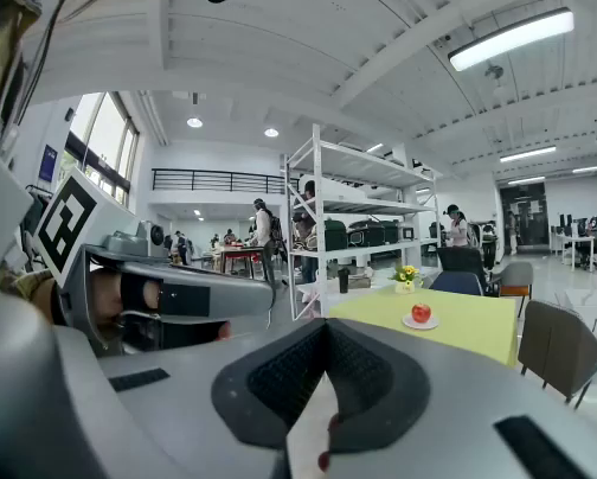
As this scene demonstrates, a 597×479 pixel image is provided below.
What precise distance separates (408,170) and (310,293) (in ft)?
5.713

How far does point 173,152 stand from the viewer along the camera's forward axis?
592.6cm

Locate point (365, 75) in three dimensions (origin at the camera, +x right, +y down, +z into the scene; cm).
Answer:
(64.5, -172.4, 137.0)

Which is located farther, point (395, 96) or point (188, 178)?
point (188, 178)

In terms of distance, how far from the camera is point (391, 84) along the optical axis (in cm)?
155.8

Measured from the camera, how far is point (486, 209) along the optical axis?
364.8cm

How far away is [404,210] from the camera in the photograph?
6.524 feet

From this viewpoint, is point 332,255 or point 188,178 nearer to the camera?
point 332,255

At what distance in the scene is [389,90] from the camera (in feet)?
5.481

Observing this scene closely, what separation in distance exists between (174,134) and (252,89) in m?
5.763

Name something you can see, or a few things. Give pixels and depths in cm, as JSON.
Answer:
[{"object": "apple", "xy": [419, 313], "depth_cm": 59.4}]

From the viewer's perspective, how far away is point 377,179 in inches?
85.48

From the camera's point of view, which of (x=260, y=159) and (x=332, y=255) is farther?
(x=260, y=159)

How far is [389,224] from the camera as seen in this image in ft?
5.769

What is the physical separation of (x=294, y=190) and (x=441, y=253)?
1.589 metres

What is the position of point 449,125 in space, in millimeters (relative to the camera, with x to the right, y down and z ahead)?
(2521, -1972, 2070)

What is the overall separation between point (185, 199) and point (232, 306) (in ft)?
25.185

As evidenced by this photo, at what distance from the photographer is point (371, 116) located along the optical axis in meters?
2.216
